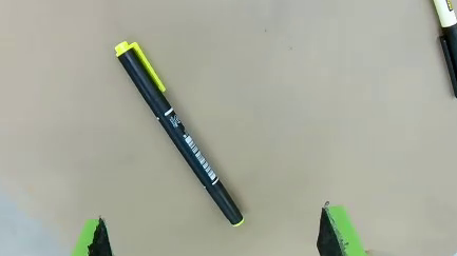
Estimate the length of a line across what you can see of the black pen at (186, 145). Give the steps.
Physical size ≈ 13.3 cm
Edge pixels: (122, 42), (237, 226)
Size in pixels = √((237 - 122)² + (226 - 42)²) = 217 px
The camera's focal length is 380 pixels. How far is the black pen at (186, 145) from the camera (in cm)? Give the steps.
Distance from the camera = focal length × physical size / size in pixels = 380 × 13.3 / 217 = 23.3 cm
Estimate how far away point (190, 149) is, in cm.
22.3
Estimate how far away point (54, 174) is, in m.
0.24
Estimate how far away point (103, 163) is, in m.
0.23
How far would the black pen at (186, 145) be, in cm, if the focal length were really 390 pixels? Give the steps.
Distance from the camera = focal length × physical size / size in pixels = 390 × 13.3 / 217 = 23.9 cm
